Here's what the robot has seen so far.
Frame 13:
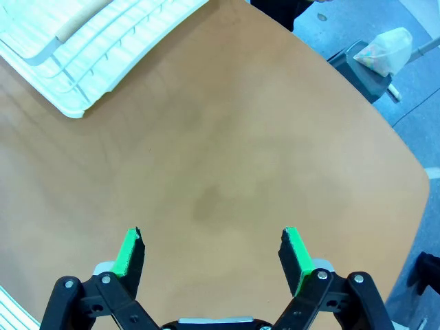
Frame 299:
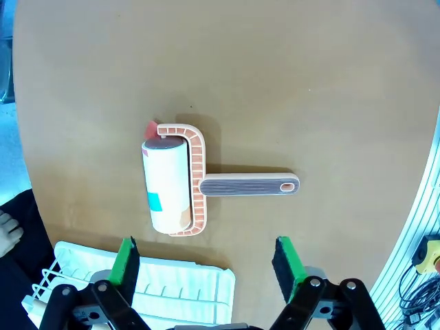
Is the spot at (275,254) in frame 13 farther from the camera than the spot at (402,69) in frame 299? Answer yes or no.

yes

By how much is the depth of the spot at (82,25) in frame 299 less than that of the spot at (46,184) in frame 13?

3.9 centimetres

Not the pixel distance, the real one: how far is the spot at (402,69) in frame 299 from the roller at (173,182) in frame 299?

29.7 centimetres

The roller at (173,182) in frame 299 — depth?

26.0 centimetres

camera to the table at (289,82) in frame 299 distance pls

24.6 centimetres

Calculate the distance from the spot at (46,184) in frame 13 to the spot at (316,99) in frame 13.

40.6 centimetres

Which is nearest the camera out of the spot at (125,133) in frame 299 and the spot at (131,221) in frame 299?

the spot at (125,133) in frame 299

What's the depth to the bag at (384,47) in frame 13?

82.6 centimetres

